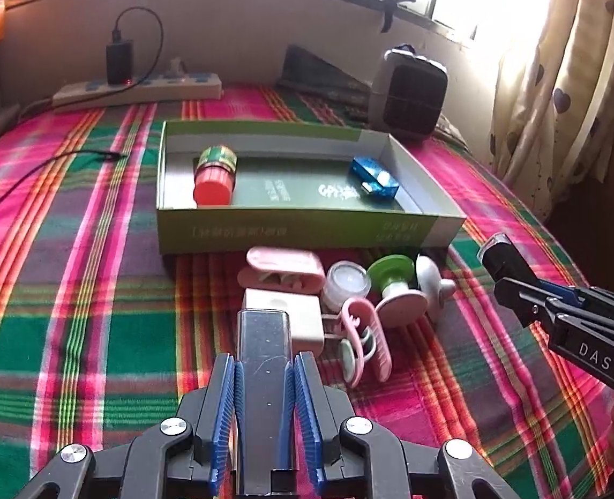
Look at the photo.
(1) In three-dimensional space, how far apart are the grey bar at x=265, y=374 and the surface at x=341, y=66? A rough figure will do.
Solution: About 60 cm
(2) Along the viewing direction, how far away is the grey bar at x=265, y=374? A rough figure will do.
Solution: About 11 cm
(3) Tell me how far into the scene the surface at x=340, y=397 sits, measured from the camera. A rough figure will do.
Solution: About 9 cm
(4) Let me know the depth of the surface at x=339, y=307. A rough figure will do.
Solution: About 19 cm
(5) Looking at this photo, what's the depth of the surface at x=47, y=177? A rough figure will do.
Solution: About 23 cm
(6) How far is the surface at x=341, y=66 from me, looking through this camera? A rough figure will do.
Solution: About 56 cm
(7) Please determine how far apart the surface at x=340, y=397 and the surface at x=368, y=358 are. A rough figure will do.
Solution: About 8 cm
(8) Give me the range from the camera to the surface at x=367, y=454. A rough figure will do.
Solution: About 7 cm
